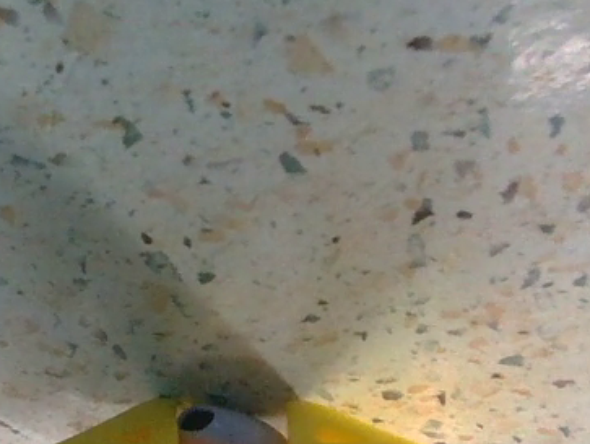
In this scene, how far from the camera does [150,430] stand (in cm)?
8.0

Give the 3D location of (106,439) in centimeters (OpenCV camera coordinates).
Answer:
(-2.3, 2.6, 7.6)

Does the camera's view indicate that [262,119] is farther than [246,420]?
No

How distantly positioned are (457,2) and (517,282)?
0.04 metres

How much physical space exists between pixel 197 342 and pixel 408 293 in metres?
0.03

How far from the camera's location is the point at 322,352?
0.279ft

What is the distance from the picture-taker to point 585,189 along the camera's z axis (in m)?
0.07

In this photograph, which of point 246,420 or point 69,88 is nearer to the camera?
point 69,88

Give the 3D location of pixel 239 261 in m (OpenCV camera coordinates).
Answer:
(-0.007, 0.005, 0.075)

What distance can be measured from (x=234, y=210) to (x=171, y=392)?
3.5 centimetres

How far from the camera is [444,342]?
8.4 cm

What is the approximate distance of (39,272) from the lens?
0.08m

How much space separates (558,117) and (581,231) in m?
0.01

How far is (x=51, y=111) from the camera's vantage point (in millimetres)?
62

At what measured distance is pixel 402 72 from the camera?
6.0 centimetres

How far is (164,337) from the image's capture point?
0.273ft

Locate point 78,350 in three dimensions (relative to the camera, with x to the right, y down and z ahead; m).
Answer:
(-0.030, 0.018, 0.085)

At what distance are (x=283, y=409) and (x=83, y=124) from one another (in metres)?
0.05

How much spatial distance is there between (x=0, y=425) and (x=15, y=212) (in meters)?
0.04

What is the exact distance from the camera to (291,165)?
67mm

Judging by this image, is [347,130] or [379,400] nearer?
[347,130]
